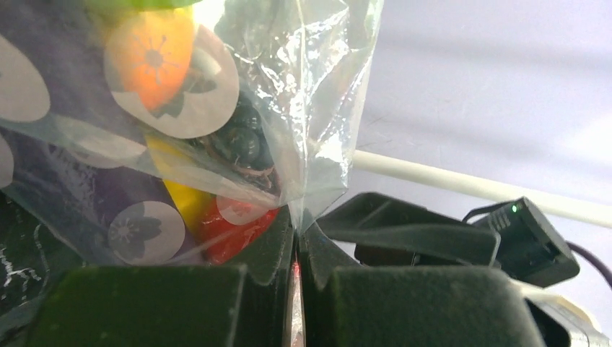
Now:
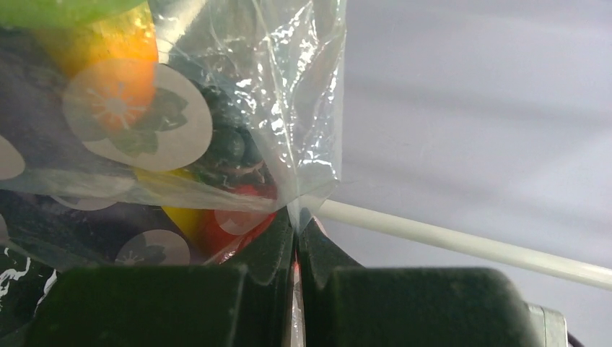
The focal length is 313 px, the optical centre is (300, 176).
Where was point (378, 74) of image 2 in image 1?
[419, 28]
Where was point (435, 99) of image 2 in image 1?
[479, 52]
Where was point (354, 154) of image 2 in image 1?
[393, 112]
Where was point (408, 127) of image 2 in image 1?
[450, 83]
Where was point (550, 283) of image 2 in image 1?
[594, 241]
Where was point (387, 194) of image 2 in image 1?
[426, 152]
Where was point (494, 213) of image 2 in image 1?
[538, 170]
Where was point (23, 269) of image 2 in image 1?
hidden
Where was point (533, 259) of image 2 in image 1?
[581, 210]
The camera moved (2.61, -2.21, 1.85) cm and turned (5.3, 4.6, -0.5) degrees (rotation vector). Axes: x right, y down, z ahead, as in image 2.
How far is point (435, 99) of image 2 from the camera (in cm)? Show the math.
In image 1: (479, 52)
Lens distortion: small
Without the rotation = (479, 52) rotated by (-5.3, -4.6, 0.5) degrees = (443, 90)
Shift in y = 90 − 99 = -9 px, too small to triangulate
Depth ≈ 56.3 cm
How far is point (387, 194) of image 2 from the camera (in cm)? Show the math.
In image 1: (426, 152)
Lens distortion: small
Without the rotation = (426, 152) rotated by (-5.3, -4.6, 0.5) degrees = (397, 182)
Shift in y = 182 − 194 = -12 px
Pixels from centre = 182 − 176 = 6 px
Depth = (focal length × move down − pixels from centre × move ahead) ÷ shift = (313 × (-2.21) − 6 × 1.85) ÷ (-12) = (-691.73 − 11.1) ÷ (-12) = -702.83 ÷ (-12) = 58.6 cm
